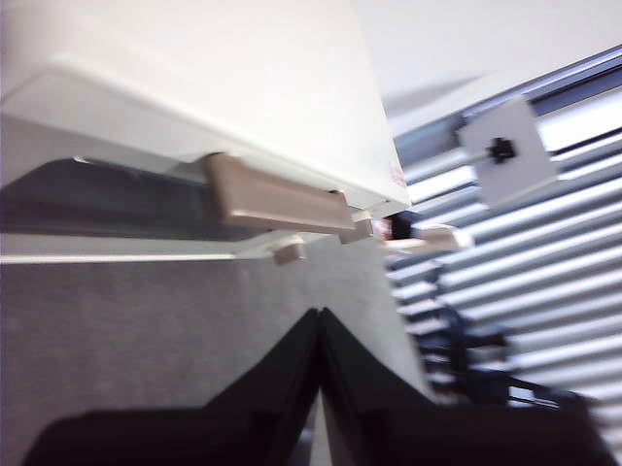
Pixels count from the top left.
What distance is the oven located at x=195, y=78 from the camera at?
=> 0.146 m.
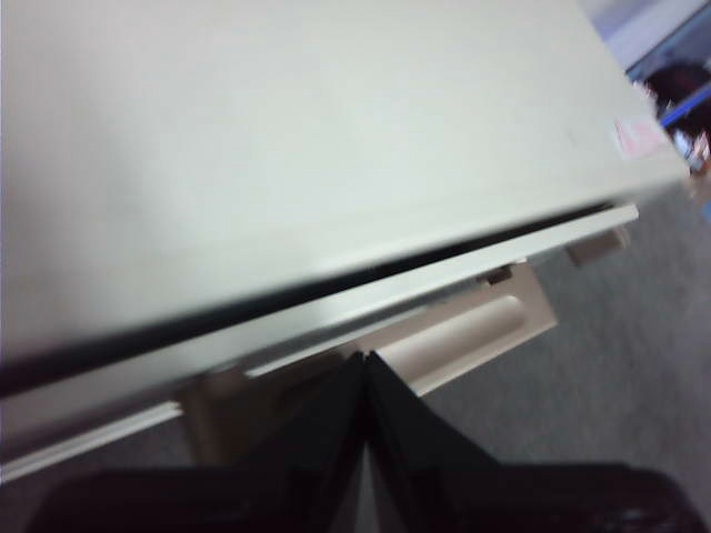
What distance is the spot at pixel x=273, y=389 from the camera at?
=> 0.122 m.
